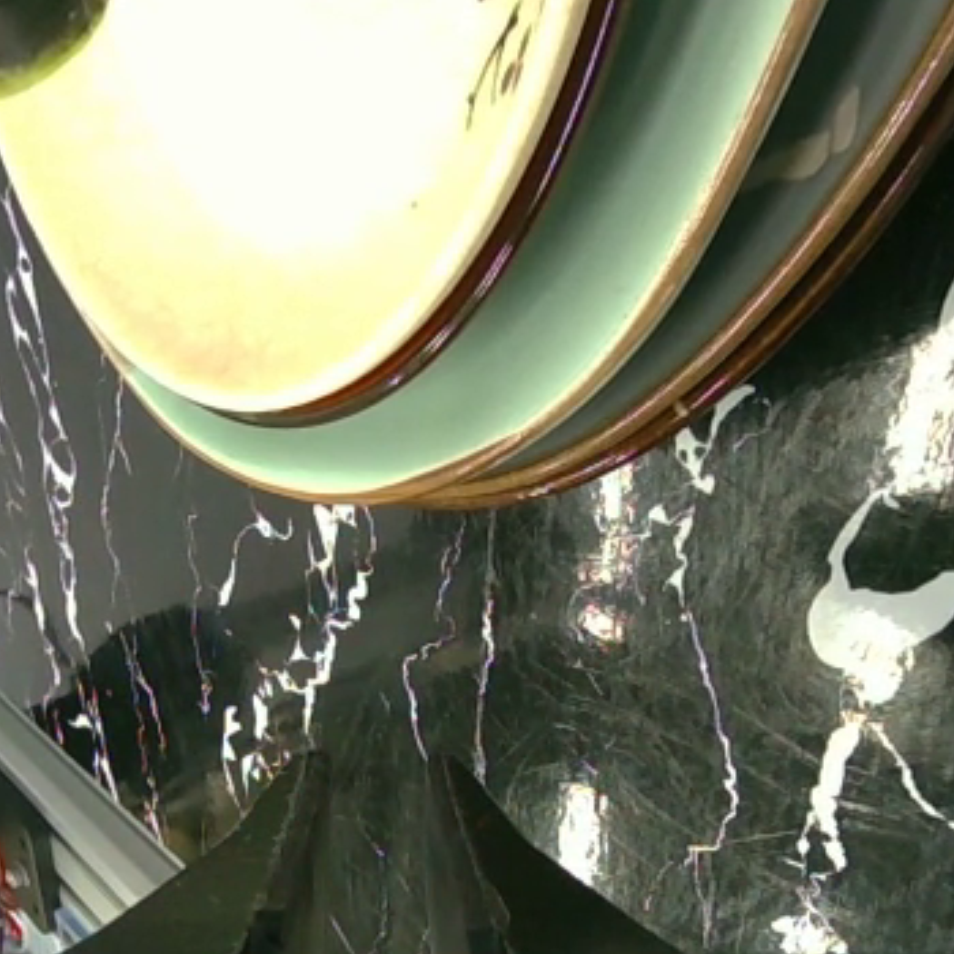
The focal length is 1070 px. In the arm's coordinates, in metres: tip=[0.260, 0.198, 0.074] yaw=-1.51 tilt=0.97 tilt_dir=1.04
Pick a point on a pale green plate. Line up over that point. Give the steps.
Pale green plate: pixel (699, 72)
Spot straight below the gripper: (661, 654)
Offset right in the picture ~ 0.033 m
Offset up in the picture ~ 0.085 m
Picture right, in the arm's axes = (cos(yaw), sin(yaw)) = (cos(-1.51), sin(-1.51)) = (0.061, -0.998)
Picture up, in the arm's axes = (-sin(yaw), cos(yaw)) = (0.998, 0.061)
Move = offset right * picture right + offset up * picture up = 0.033 * (0.061, -0.998) + 0.085 * (0.998, 0.061) = (0.087, -0.028) m
Goal = tip + move = (0.260, 0.198) + (0.087, -0.028) = (0.347, 0.170) m
Length of the move = sqrt(0.087**2 + (-0.028)**2) = 0.091 m
Lined up already (within 0.02 m)? 0.091 >= 0.02, so no
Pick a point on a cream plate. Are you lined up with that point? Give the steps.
Cream plate: pixel (263, 162)
Spot straight below the gripper: (661, 654)
Offset right in the picture ~ -0.045 m
Offset up in the picture ~ 0.079 m
Picture right, in the arm's axes = (cos(yaw), sin(yaw)) = (cos(-1.51), sin(-1.51)) = (0.061, -0.998)
Picture up, in the arm's axes = (-sin(yaw), cos(yaw)) = (0.998, 0.061)
Move = offset right * picture right + offset up * picture up = -0.045 * (0.061, -0.998) + 0.079 * (0.998, 0.061) = (0.076, 0.050) m
Goal = tip + move = (0.260, 0.198) + (0.076, 0.050) = (0.336, 0.248) m
Length of the move = sqrt(0.076**2 + 0.050**2) = 0.091 m
Lined up (within 0.02 m)? 0.091 >= 0.02, so no
